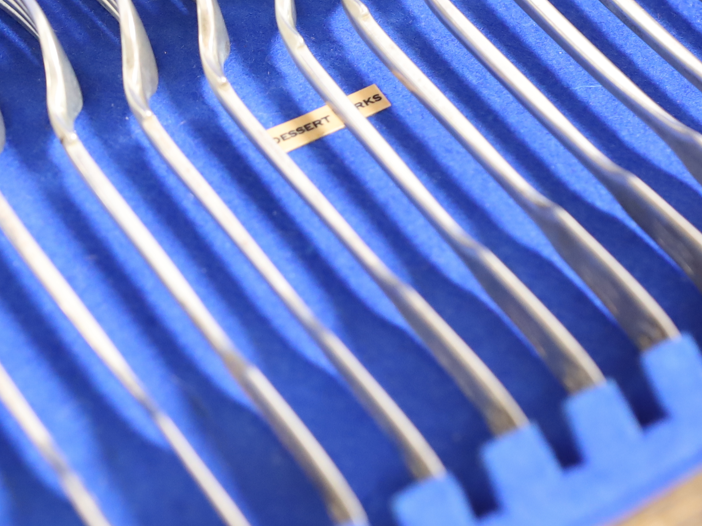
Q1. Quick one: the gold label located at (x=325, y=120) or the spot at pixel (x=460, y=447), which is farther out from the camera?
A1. The gold label located at (x=325, y=120).

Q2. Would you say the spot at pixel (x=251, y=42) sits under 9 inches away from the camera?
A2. No.

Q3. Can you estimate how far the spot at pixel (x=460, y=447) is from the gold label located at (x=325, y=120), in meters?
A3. 0.077 meters.

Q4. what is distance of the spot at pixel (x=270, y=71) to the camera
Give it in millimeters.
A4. 331 millimeters.

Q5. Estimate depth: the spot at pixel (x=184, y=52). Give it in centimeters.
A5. 33.3 centimeters.

